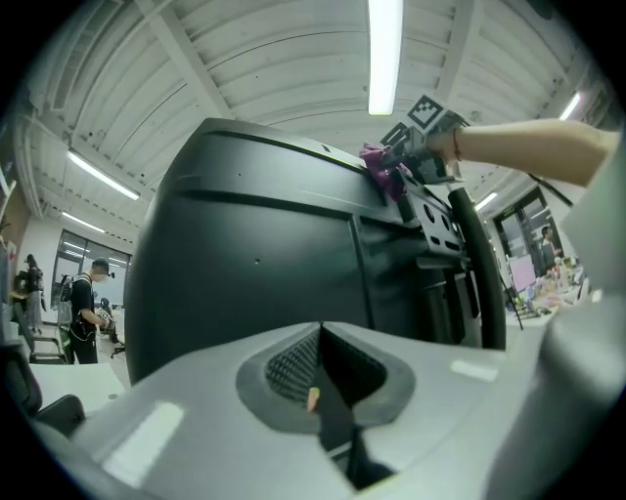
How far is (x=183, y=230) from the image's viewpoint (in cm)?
11.9

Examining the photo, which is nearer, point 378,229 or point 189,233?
point 189,233

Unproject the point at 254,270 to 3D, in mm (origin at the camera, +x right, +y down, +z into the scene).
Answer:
(-58, 21, 137)

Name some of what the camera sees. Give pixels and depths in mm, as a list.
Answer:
- cloth (378,168): 299 mm

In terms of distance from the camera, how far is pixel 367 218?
231 mm

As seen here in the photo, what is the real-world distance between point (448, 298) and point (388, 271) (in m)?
0.156

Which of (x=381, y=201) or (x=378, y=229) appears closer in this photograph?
(x=378, y=229)

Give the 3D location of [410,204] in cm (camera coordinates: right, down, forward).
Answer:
(11.4, -5.4, 15.4)

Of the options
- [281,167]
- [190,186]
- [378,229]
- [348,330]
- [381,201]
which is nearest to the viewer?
[348,330]

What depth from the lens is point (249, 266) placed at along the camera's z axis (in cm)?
13.7

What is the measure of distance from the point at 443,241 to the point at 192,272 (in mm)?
286

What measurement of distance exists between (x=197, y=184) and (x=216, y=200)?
3.6 centimetres

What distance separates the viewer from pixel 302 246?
6.65 inches

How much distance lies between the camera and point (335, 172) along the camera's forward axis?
0.254 metres

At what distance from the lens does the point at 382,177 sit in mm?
296

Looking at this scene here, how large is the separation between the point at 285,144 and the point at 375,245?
0.234 metres

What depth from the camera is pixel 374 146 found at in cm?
30.8

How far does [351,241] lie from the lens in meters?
0.205
